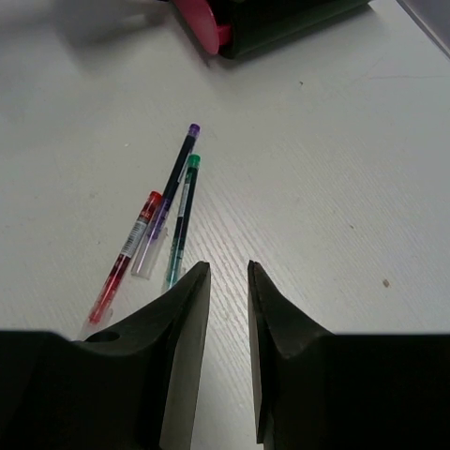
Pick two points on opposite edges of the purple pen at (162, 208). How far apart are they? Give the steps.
True size ≈ 14.1 cm
Edge pixels: (139, 275), (192, 123)
Size in the image = sqrt((192 - 139)^2 + (275 - 123)^2) = 161 px
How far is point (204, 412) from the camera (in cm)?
26.2
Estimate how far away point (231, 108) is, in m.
0.345
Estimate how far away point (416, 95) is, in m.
0.377
